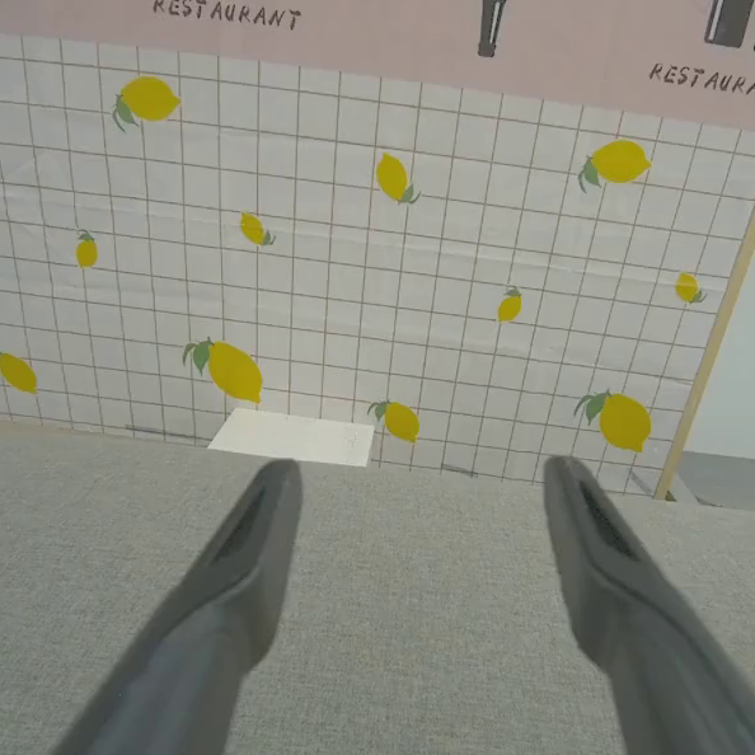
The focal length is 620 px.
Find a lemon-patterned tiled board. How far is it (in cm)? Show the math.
Position in the image: (170, 237)
Edges: (244, 406), (286, 66)
Size in pixels = sqrt((286 - 244)^2 + (406 - 66)^2) = 343 px
Real size ≈ 45.3 cm
Distance from the camera = focal length * real size / size in pixels = 620 * 45.3 / 343 = 81.9 cm
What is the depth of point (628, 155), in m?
0.758
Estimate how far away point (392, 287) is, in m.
0.846
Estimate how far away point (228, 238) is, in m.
0.825
